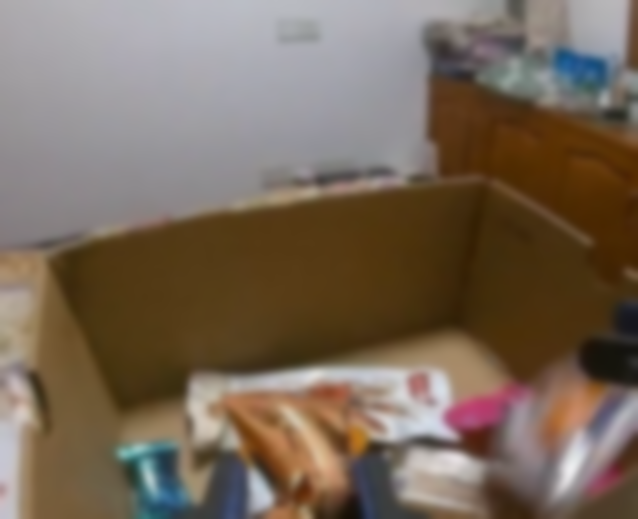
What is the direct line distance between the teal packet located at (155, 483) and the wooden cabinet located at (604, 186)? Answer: ~152.2 cm.
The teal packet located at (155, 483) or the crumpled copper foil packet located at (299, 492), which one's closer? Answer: The crumpled copper foil packet.
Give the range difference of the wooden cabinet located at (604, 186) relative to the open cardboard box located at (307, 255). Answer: ~105.7 cm.
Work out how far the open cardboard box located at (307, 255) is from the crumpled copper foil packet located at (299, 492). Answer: ~23.8 cm.
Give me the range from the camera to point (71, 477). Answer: ~17.8 cm.
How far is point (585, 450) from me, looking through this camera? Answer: ~17.5 cm.
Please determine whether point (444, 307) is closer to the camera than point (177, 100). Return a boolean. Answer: True
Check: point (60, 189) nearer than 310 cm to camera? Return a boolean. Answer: True
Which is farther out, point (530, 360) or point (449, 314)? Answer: Point (449, 314).
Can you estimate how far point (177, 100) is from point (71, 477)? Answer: ~185.6 cm.
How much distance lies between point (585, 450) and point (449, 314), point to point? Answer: ~23.2 cm.
